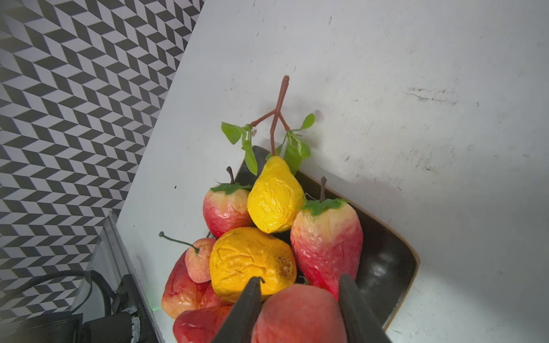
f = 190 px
[request] Please tell me the depth of pixel x=372, y=51 as seen from the camera. (Unit: mm)
[reply] about 209 millimeters
[request] Please tell me the depth of pixel x=336, y=255 as seen from the camera. (Unit: mm)
[reply] about 146 millimeters
[request] Please tell me the depth of pixel x=175, y=281 as seen from the camera. (Unit: mm)
[reply] about 212 millimeters
[request] Please tell me the depth of pixel x=363, y=242 as seen from the camera. (Unit: mm)
[reply] about 173 millimeters
[request] Please tell me the depth of pixel x=252, y=31 as seen from the camera. (Unit: mm)
[reply] about 330 millimeters
